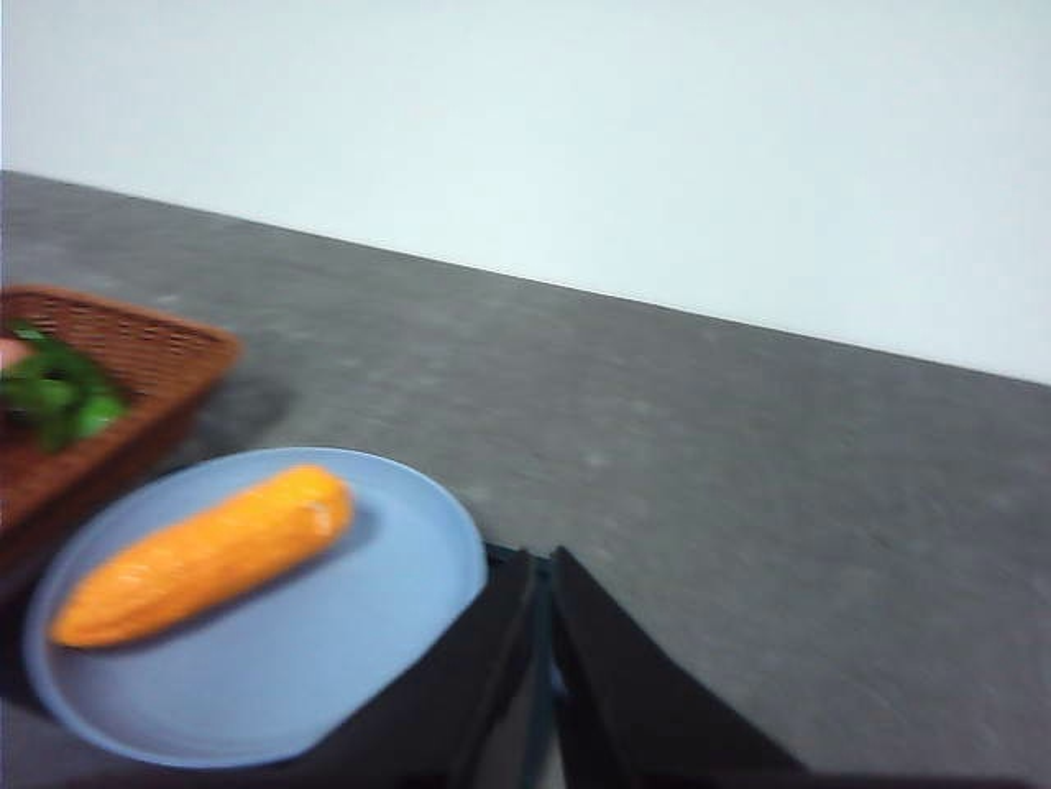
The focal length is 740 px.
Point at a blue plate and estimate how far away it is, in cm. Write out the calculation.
Pixel: (242, 686)
Opposite edges: (78, 733), (407, 467)
Span in pixels = √((407 - 78)² + (733 - 467)²) = 423 px
Physical span ≈ 19.8 cm
Distance = focal length × physical span / span in pixels = 740 × 19.8 / 423 = 34.6 cm
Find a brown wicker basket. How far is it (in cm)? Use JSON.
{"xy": [166, 360], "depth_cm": 49.3}
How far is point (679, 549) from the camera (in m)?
0.446
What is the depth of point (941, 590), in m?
0.438
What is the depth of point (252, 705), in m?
0.323
